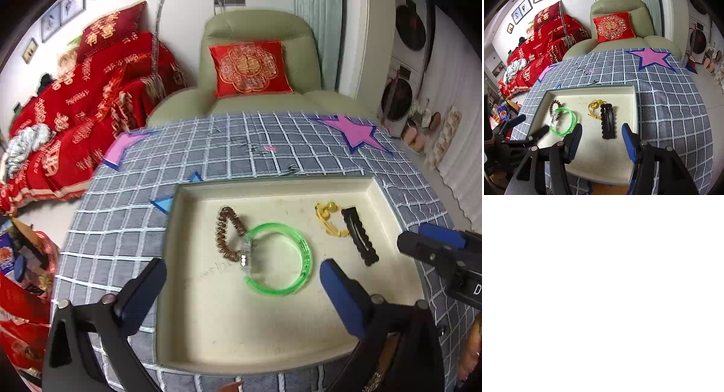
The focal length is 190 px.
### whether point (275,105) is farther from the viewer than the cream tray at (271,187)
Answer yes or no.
yes

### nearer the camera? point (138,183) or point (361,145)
point (138,183)

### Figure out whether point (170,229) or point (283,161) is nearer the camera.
point (170,229)

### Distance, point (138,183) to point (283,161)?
0.254m

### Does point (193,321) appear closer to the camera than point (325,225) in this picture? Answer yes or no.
yes

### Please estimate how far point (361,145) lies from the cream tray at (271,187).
0.281m

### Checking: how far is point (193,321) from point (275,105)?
0.824m

